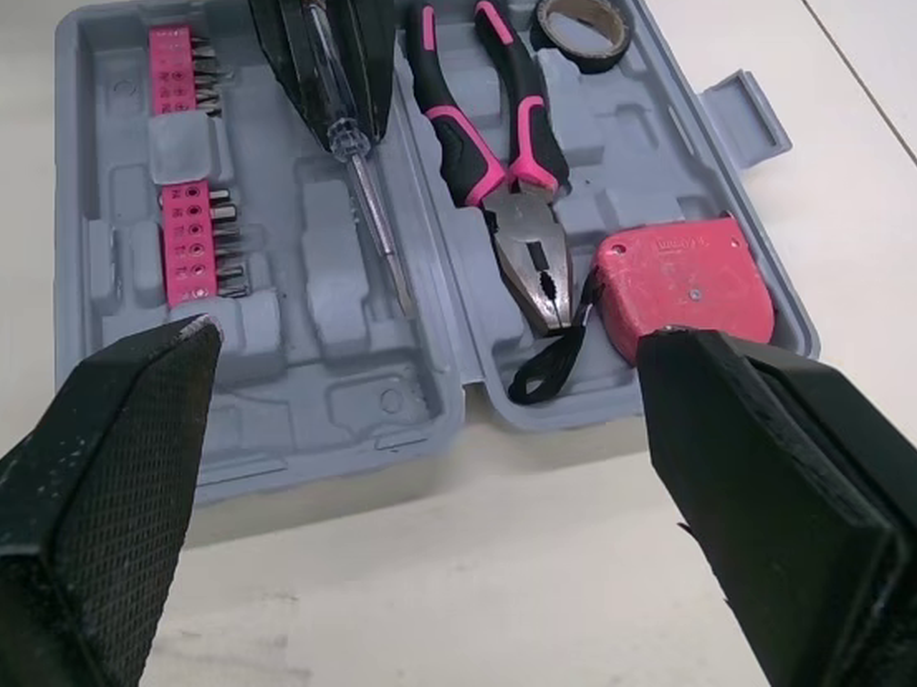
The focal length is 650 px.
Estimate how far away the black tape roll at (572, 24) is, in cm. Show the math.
Physical span: about 4.2 cm
Opposite edges: (537, 5), (624, 52)
Apparent span = sqrt((624 - 537)^2 + (52 - 5)^2) = 99 px
Distance from the camera = focal length * physical span / apparent span = 650 * 4.2 / 99 = 27.6 cm
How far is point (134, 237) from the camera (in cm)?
21.5
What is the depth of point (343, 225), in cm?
22.2
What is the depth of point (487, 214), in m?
0.232
